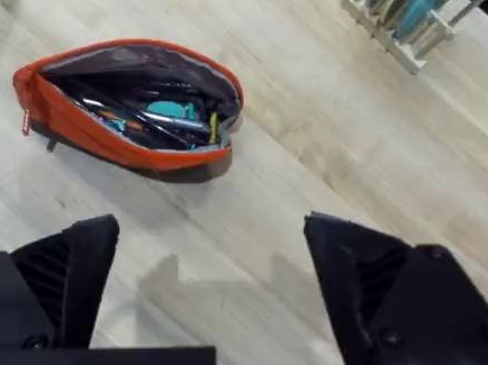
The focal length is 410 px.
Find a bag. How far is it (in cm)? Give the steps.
Pixel: (126, 146)
Edges: (109, 162), (144, 40)
Apparent span = √((144 − 109)² + (162 − 40)²) = 127 px
Physical span ≈ 12.4 cm
Distance = focal length × physical span ÷ apparent span = 410 × 12.4 ÷ 127 = 40.0 cm
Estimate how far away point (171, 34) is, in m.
0.482
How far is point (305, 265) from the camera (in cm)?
45.6
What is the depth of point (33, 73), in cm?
36.3
